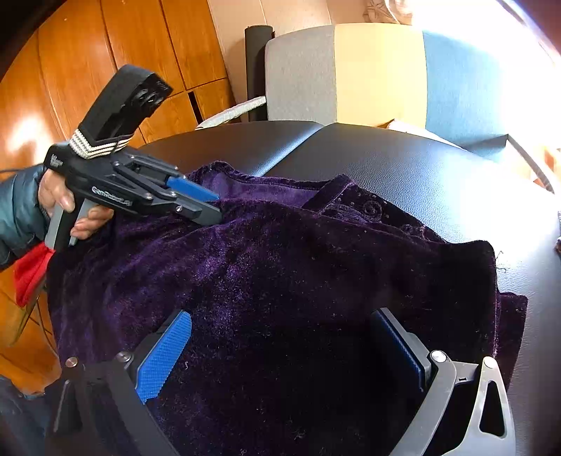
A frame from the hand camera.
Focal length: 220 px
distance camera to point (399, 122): 63.6 cm
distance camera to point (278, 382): 10.8 cm
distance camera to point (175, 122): 99.5 cm
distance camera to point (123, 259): 17.8 cm
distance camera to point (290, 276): 15.0 cm
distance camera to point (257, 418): 9.4 cm
